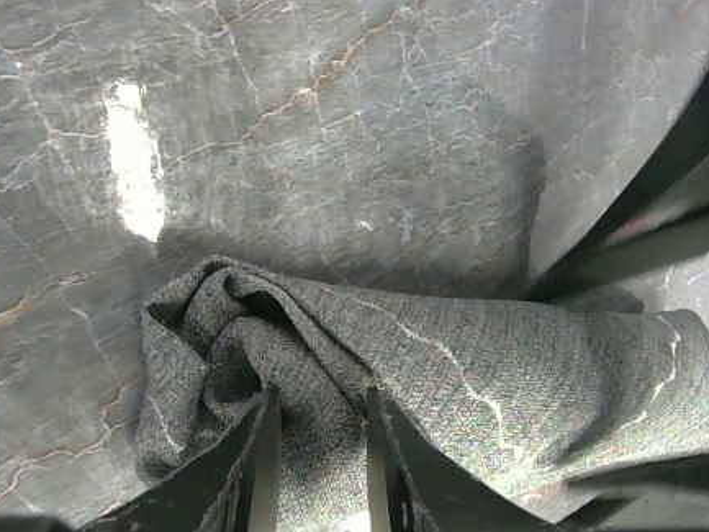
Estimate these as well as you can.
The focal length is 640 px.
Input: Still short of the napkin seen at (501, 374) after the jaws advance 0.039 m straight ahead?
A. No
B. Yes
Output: A.
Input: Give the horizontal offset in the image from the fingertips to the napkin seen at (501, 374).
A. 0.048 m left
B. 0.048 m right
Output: B.
